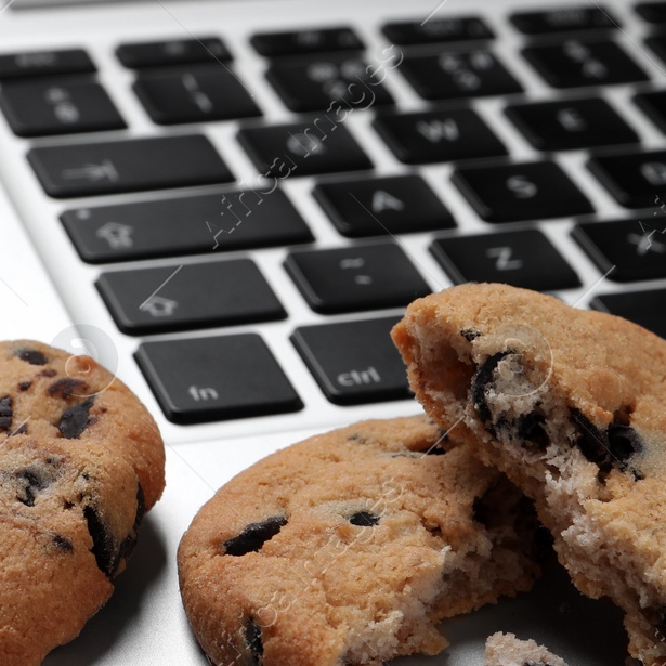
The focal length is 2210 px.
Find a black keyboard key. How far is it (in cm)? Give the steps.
Position in the image: (184, 225)
Edge pixels: (66, 233), (300, 219)
Span in the image = √((300 − 66)² + (233 − 219)²) = 234 px
Actual span ≈ 3.0 cm
Depth = focal length × actual span / span in the image = 2210 × 3.0 / 234 = 28.3 cm
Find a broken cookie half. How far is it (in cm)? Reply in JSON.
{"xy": [645, 496], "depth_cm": 22.7}
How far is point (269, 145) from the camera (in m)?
0.296
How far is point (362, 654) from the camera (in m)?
0.225
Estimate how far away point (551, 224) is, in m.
0.291
